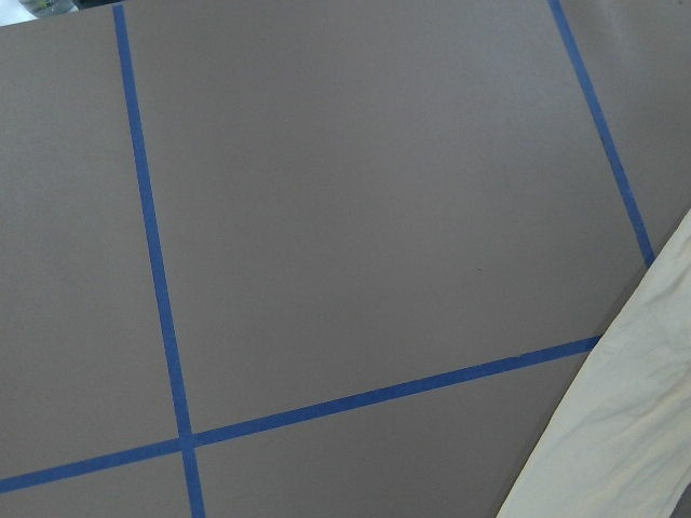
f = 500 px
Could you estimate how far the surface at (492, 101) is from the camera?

Maybe 44.7 centimetres.

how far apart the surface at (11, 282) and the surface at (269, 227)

Estimated: 21.3 centimetres.

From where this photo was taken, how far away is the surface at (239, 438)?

38.5 centimetres.

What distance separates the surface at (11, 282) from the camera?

About 40.6 centimetres.

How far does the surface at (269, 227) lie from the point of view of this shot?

42.0 centimetres from the camera.

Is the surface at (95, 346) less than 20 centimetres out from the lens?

no

